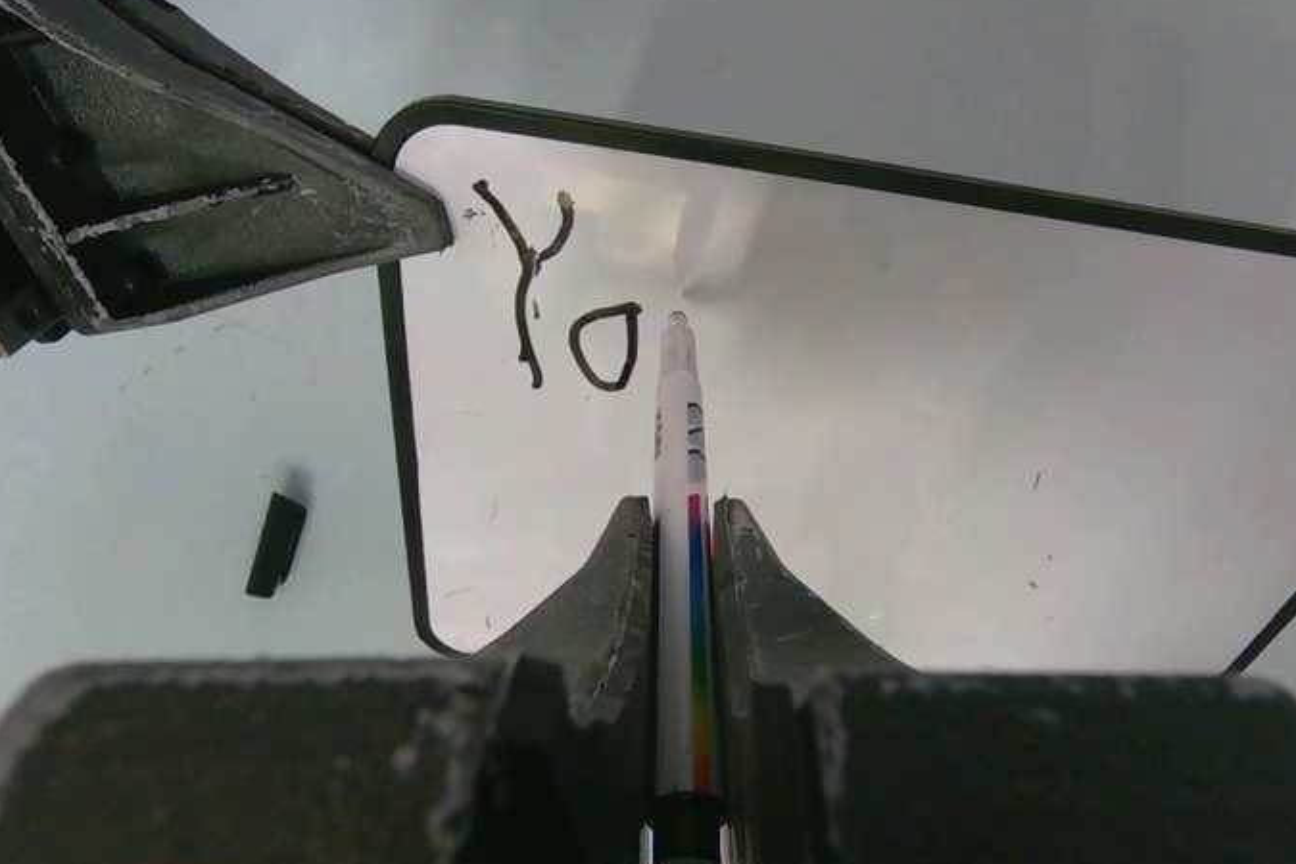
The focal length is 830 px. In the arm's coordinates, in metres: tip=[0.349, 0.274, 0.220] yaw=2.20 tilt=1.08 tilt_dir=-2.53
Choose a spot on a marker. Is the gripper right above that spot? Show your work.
Marker: pixel (688, 540)
Spot straight below the gripper: (674, 553)
Gap right in the image ≈ -0.002 m
Gap up in the image ≈ -0.006 m
Image right, in the arm's axes = (cos(yaw), sin(yaw)) = (cos(2.20), sin(2.20)) = (-0.589, 0.808)
Image up, in the arm's axes = (-sin(yaw), cos(yaw)) = (-0.808, -0.589)
Move = gap right × image right + gap up × image up = -0.002 × (-0.589, 0.808) + (-0.006) × (-0.808, -0.589) = (0.006, 0.002) m
Target = tip + move = (0.349, 0.274) + (0.006, 0.002) = (0.355, 0.276) m
Length of the move = √(0.006² + 0.002²) = 0.006 m
Lined up (within 0.02 m)? 0.006 < 0.02, so yes
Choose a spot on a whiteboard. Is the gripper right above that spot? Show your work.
Whiteboard: pixel (1066, 425)
Spot straight below the gripper: (674, 553)
Gap right in the image ≈ 0.107 m
Gap up in the image ≈ 0.031 m
Image right, in the arm's axes = (cos(yaw), sin(yaw)) = (cos(2.20), sin(2.20)) = (-0.589, 0.808)
Image up, in the arm's axes = (-sin(yaw), cos(yaw)) = (-0.808, -0.589)
Move = gap right × image right + gap up × image up = 0.107 × (-0.589, 0.808) + 0.031 × (-0.808, -0.589) = (-0.088, 0.068) m
Target = tip + move = (0.349, 0.274) + (-0.088, 0.068) = (0.261, 0.342) m
Length of the move = √((-0.088)² + 0.068²) = 0.111 m
Lined up (within 0.02 m)? 0.111 ≥ 0.02, so no
